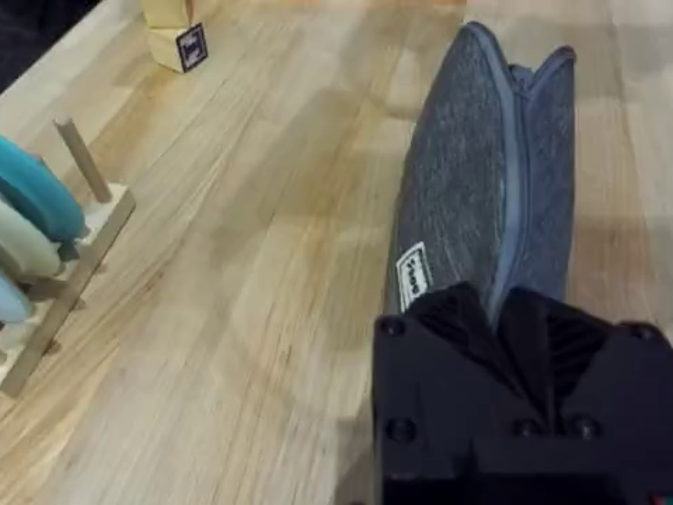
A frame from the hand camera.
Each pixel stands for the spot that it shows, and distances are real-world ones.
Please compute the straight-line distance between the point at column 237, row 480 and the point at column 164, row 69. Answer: Best guess: 315 millimetres.
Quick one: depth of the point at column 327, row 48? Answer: About 427 millimetres.
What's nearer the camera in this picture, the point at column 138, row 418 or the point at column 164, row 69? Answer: It looks like the point at column 138, row 418 is nearer.
